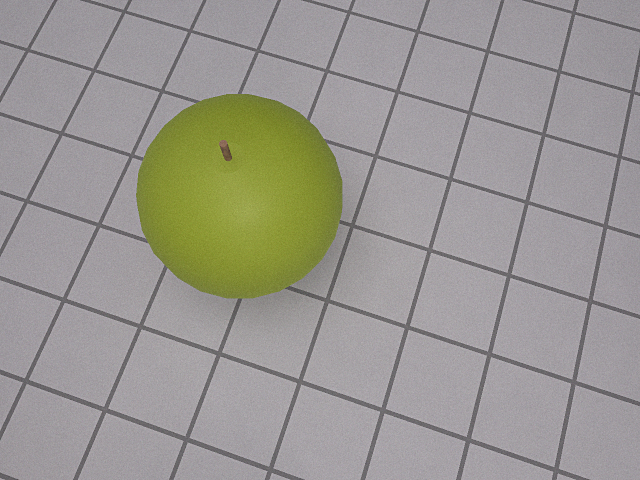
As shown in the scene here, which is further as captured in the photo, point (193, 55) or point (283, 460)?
point (193, 55)

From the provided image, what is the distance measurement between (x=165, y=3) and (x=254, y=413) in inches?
7.91

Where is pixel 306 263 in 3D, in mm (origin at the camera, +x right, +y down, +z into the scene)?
(-5, 8, 205)

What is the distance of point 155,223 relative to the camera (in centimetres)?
19.4

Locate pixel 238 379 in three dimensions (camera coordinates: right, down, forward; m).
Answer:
(-0.033, 0.056, 0.235)

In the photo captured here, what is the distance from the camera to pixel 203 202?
185 millimetres

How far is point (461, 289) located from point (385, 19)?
0.452ft

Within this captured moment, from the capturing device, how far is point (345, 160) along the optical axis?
26.3 cm

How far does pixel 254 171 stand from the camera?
186mm

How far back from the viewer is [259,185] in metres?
0.186

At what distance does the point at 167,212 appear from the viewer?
18.9cm

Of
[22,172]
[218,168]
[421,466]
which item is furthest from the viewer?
[22,172]

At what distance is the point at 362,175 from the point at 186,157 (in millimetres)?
96

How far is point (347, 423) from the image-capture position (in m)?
0.230

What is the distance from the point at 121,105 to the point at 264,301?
0.379 feet

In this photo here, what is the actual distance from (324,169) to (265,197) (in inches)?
1.02

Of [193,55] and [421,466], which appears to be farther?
[193,55]

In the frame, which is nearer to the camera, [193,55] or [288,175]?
[288,175]

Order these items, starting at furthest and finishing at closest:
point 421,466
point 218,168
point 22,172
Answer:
point 22,172, point 421,466, point 218,168

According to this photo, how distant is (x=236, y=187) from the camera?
0.185 metres

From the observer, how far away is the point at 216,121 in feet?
0.632

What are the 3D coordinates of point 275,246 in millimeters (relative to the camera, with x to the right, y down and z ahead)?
(-15, 2, 191)

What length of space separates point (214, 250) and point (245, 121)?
1.73 inches
